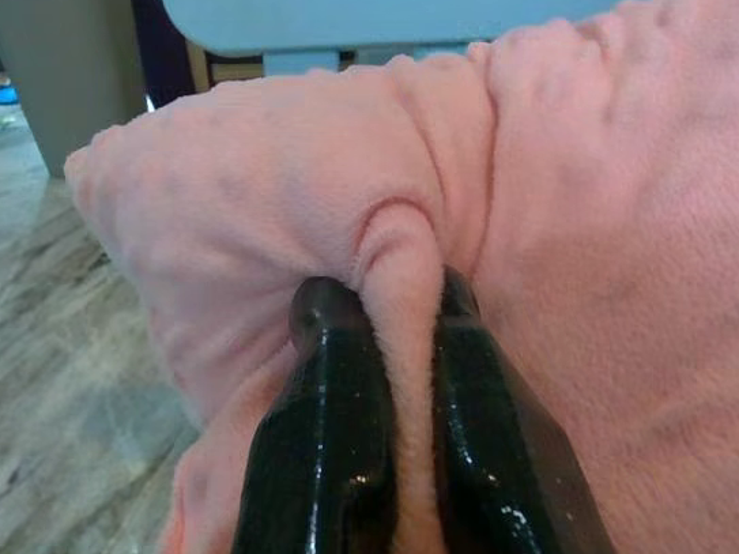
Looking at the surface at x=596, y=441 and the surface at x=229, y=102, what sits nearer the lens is the surface at x=596, y=441.
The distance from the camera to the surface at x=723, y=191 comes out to eighty-seven millimetres.
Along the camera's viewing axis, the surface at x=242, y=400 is one hundred eight millimetres out.
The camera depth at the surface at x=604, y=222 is ninety-four millimetres.
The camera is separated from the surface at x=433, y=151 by one hundred seven millimetres.
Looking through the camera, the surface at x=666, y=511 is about seventy millimetres away.
